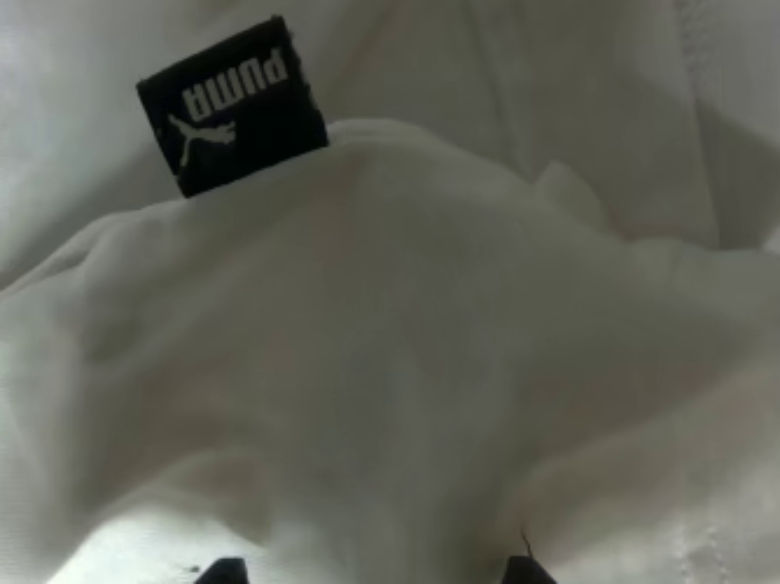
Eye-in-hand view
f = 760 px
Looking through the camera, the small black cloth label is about 9.4cm away.
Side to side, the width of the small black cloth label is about 2.0cm.
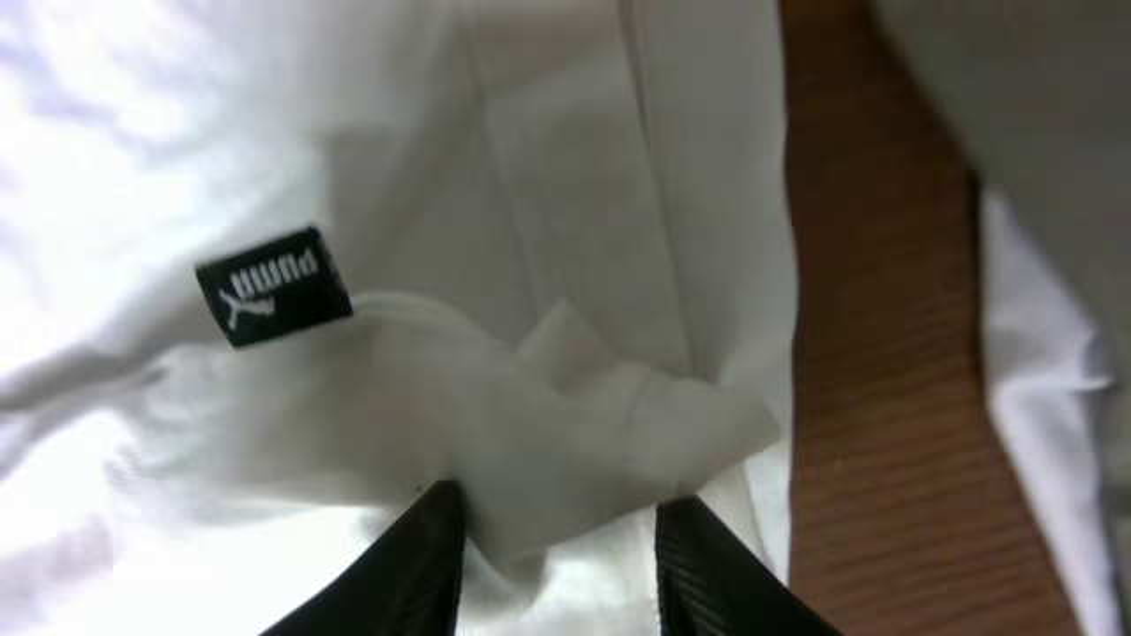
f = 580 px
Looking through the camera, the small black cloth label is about 10.1cm away.
